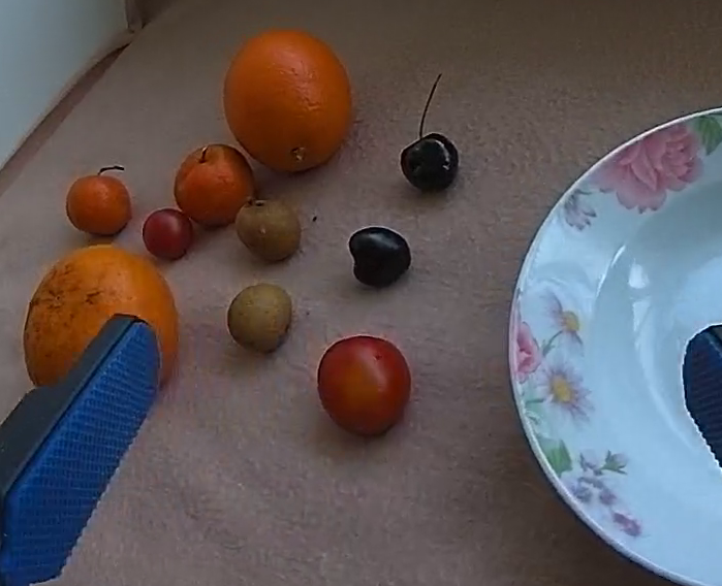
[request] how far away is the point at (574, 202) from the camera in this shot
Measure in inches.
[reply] Roughly 8.3 inches.
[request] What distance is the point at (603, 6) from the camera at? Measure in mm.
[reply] Roughly 303 millimeters.
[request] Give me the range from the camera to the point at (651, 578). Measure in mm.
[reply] Roughly 161 millimeters.
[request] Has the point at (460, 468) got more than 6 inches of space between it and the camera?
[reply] Yes.
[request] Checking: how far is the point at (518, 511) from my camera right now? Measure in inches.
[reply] Roughly 7.4 inches.
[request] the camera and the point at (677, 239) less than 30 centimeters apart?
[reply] Yes.
